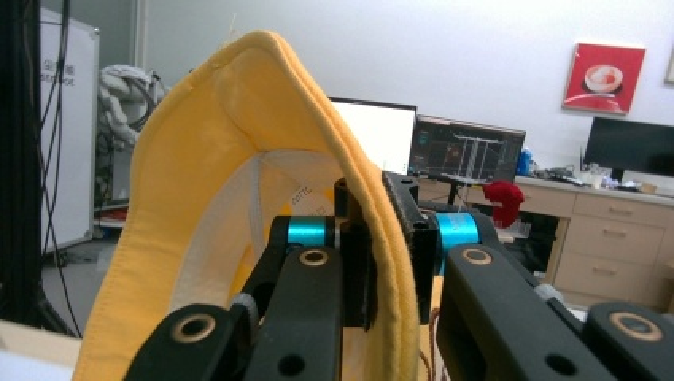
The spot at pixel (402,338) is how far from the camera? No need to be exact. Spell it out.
Seven centimetres.

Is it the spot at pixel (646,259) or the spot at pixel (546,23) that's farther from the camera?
The spot at pixel (546,23).

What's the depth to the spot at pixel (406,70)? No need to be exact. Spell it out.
Two hundred ninety-four centimetres.

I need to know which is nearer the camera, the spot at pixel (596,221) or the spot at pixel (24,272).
The spot at pixel (24,272).

